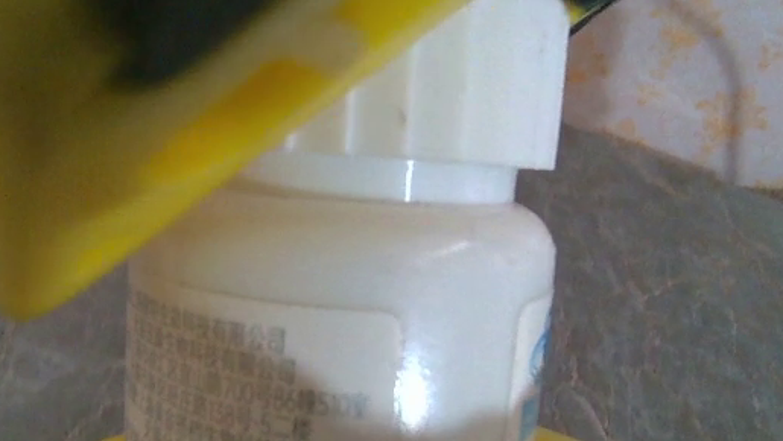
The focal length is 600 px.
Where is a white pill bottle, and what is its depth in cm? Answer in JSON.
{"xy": [336, 364], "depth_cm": 5.1}
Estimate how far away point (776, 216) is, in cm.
47.1
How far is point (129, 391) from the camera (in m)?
0.063
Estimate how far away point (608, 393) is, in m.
0.295
